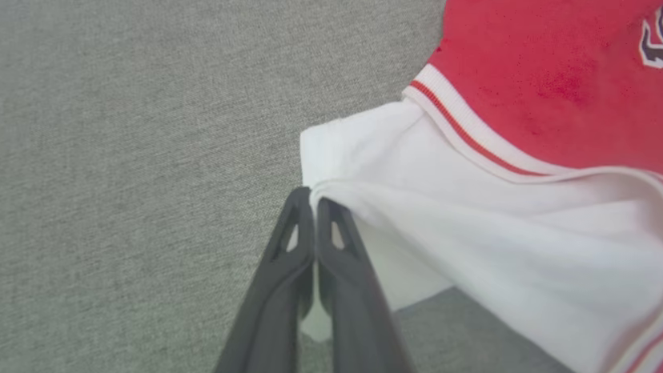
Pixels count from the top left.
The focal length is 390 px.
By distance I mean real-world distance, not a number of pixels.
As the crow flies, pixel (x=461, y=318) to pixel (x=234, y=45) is 15.8 centimeters.
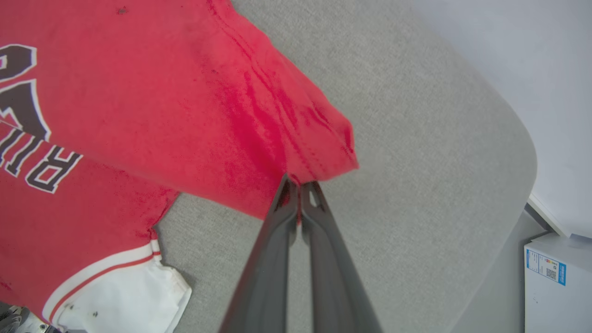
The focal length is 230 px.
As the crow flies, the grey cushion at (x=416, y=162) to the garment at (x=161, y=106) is 25.9 centimeters.
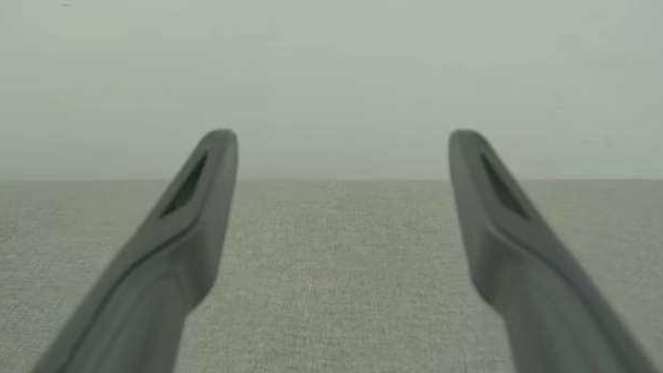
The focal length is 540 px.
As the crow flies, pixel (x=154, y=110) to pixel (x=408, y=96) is 32.4 centimeters.
